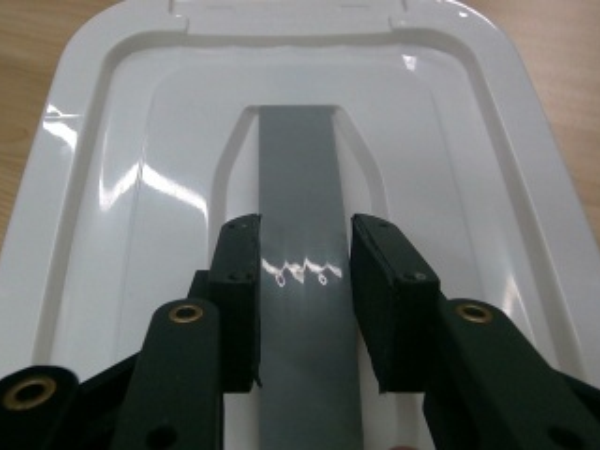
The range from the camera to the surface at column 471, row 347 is 0.06 metres.
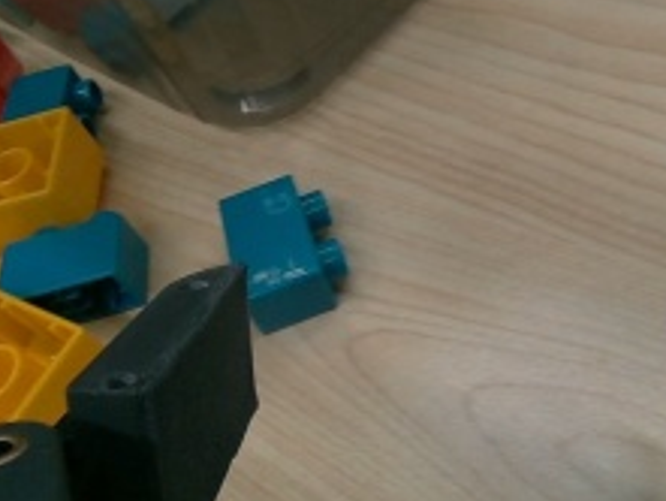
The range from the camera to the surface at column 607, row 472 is 0.12 metres.
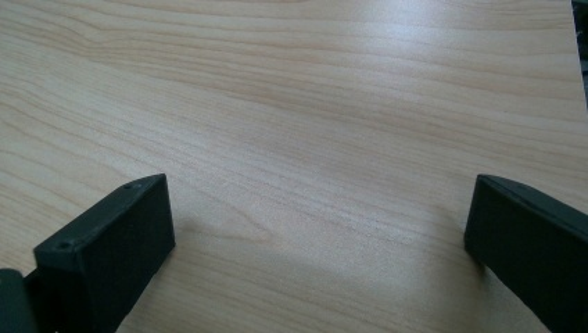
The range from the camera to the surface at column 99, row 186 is 0.11 metres.
